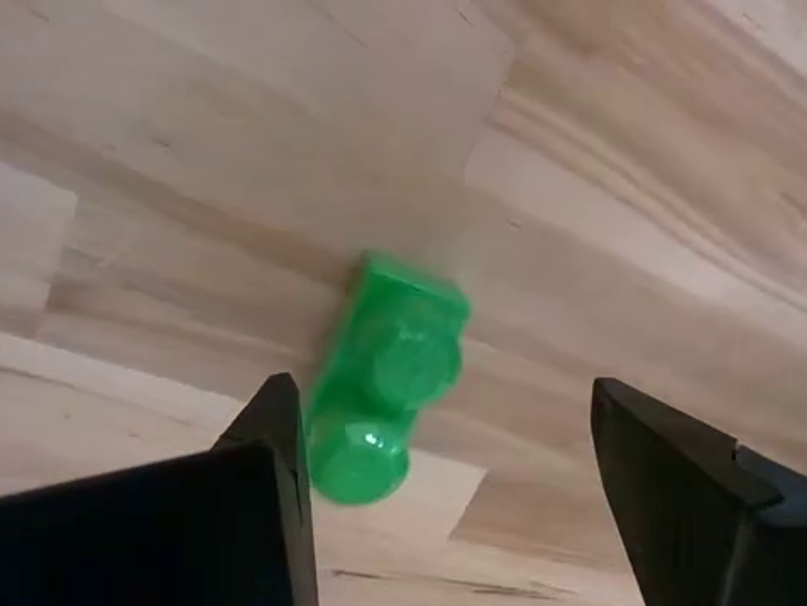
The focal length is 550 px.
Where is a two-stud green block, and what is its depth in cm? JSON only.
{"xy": [381, 380], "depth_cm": 13.5}
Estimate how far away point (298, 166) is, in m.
0.15
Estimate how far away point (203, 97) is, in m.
0.14
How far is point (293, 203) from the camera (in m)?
0.15
